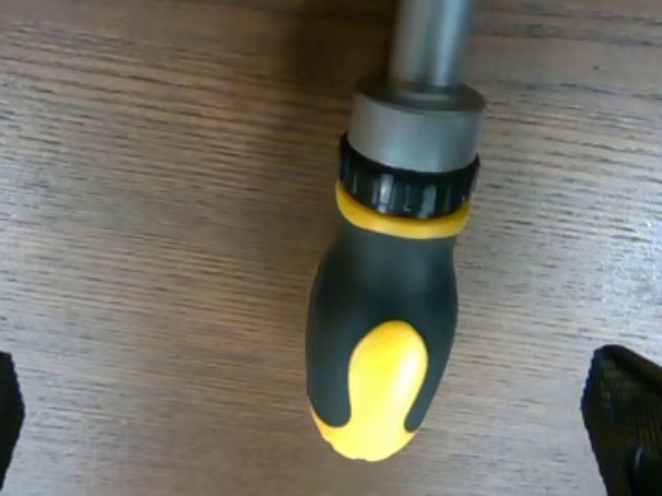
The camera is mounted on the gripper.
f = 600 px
Aligning the claw with the yellow-and-black screwdriver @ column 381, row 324 in the tool frame takes 1.4 cm right and 0.0 cm up.
The yellow-and-black screwdriver lies ahead of the gripper tips, along the gripper axis, by 1.3 cm.
